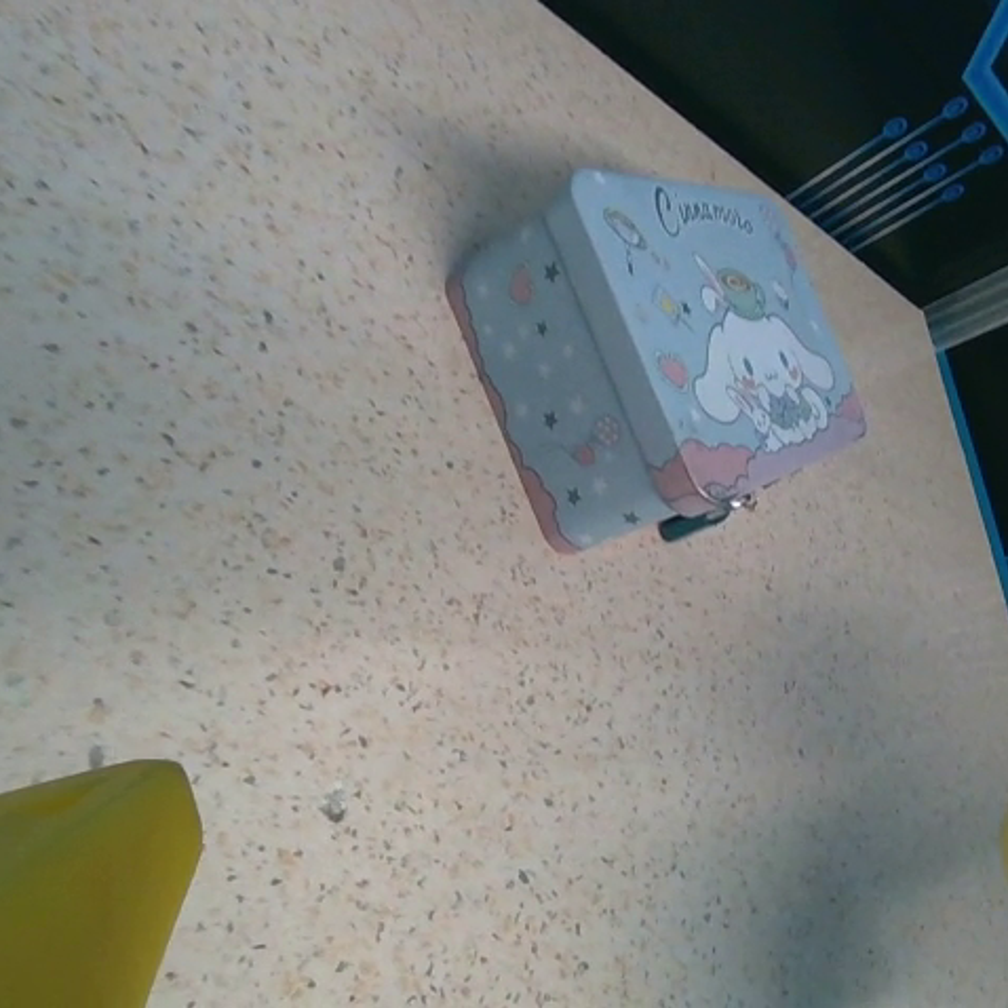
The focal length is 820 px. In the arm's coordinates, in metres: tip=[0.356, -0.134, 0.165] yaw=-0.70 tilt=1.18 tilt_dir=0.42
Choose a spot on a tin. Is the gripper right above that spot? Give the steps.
Tin: pixel (650, 349)
Going straight down, the gripper lands at: (115, 877)
Error right in the image ≈ 0.100 m
Error up in the image ≈ 0.169 m
Image right, in the arm's axes = (cos(yaw), sin(yaw)) = (cos(-0.70), sin(-0.70)) = (0.765, -0.644)
Image up, in the arm's axes = (-sin(yaw), cos(yaw)) = (0.644, 0.765)
Move = error right * image right + error up * image up = 0.100 * (0.765, -0.644) + 0.169 * (0.644, 0.765) = (0.185, 0.065) m
Target = tip + move = (0.356, -0.134) + (0.185, 0.065) = (0.541, -0.069) m
Distance to move = sqrt(0.185^2 + 0.065^2) = 0.196 m
Lined up (within 0.02 m)? 0.196 >= 0.02, so no
